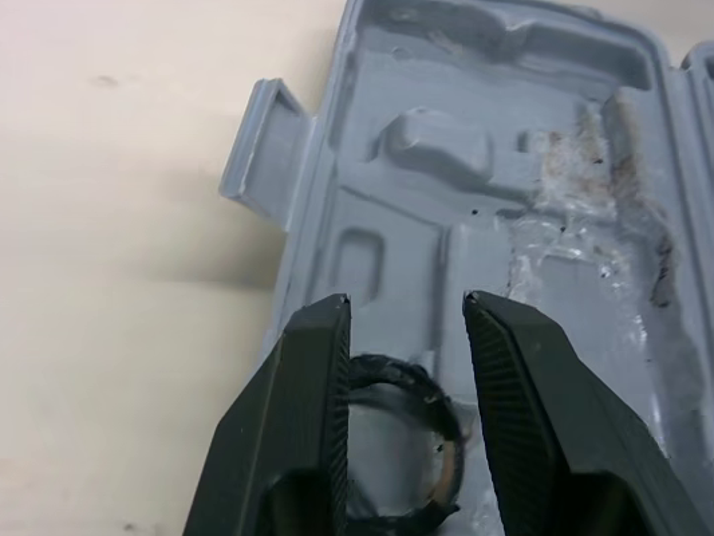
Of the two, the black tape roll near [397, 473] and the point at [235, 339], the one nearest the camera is the black tape roll near [397, 473].
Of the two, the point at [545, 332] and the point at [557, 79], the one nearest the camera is the point at [545, 332].
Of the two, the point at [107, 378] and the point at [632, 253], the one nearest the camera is the point at [107, 378].
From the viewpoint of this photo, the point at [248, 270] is 6.2 in away.
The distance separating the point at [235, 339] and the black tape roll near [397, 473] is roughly 2.2 in.
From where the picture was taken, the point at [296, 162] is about 5.8 in away.
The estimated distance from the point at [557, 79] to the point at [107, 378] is 7.2 in.
